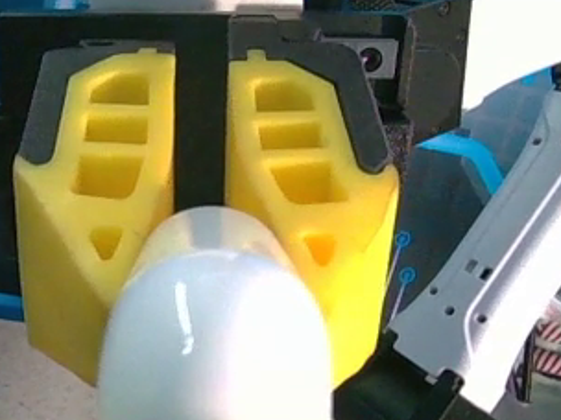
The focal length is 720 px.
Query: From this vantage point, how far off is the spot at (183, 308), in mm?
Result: 65 mm
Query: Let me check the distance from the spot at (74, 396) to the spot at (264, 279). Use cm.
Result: 53.9 cm
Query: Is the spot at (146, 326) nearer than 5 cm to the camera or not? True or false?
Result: False
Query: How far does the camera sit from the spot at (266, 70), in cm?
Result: 13.6 cm
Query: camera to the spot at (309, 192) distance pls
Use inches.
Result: 4.6 in
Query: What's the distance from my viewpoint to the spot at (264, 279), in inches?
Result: 2.7 in
